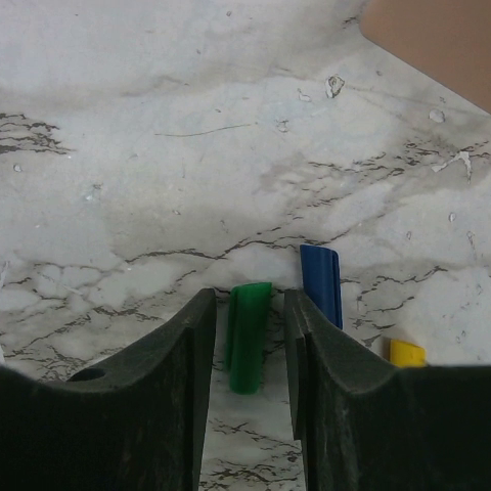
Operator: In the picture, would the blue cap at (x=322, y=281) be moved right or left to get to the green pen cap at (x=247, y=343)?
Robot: left
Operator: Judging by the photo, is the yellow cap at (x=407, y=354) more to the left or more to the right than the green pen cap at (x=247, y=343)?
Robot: right
